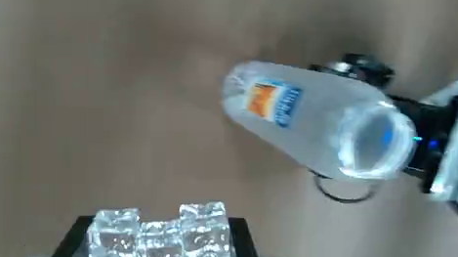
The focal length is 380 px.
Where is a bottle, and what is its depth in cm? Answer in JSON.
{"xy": [336, 124], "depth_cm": 29.7}
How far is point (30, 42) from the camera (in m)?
0.435
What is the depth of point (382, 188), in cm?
61.6
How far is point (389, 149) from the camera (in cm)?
30.0
